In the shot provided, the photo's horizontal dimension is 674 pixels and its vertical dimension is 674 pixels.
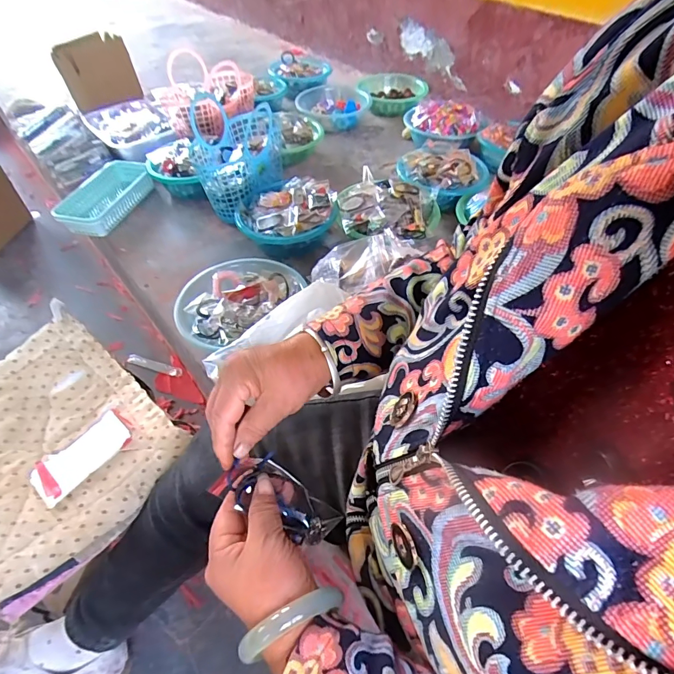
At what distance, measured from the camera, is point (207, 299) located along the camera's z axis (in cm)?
78.3

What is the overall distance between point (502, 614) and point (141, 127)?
1.51 meters

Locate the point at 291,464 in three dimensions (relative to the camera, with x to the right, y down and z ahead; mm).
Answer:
(-51, 144, 450)

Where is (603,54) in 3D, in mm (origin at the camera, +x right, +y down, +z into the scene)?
(123, -129, 192)

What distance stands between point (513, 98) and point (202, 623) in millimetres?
1561

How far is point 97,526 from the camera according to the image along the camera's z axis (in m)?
0.49

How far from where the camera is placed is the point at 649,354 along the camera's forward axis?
0.15 metres

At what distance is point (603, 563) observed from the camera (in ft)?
0.36

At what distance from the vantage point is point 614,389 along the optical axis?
0.513 feet

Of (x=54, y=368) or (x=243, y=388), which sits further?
(x=54, y=368)

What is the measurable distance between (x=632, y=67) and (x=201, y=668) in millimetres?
824

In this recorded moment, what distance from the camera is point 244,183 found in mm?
984

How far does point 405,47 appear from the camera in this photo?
1509mm

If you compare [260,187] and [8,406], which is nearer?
[8,406]

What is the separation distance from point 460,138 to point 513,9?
36.9 cm

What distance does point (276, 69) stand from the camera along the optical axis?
1.59 m

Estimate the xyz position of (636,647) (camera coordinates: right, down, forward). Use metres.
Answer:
(0.080, 0.083, 0.100)

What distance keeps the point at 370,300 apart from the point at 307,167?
1012mm

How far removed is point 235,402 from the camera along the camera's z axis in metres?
0.31

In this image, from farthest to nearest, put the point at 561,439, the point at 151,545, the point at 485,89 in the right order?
1. the point at 485,89
2. the point at 151,545
3. the point at 561,439

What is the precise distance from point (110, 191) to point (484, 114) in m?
1.18

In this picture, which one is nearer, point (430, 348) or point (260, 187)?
point (430, 348)

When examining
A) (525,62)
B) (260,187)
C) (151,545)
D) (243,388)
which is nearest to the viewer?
(243,388)
